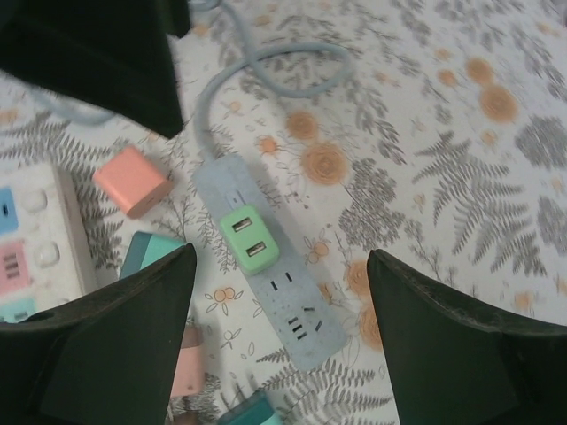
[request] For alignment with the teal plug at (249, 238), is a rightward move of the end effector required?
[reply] nope
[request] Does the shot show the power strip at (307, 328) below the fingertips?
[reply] yep
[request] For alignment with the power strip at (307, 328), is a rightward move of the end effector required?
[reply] yep
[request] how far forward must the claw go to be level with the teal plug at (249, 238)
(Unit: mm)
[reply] 47 mm
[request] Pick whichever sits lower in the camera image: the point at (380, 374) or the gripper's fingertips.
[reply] the point at (380, 374)
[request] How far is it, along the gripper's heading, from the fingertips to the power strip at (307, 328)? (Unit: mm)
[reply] 18 mm
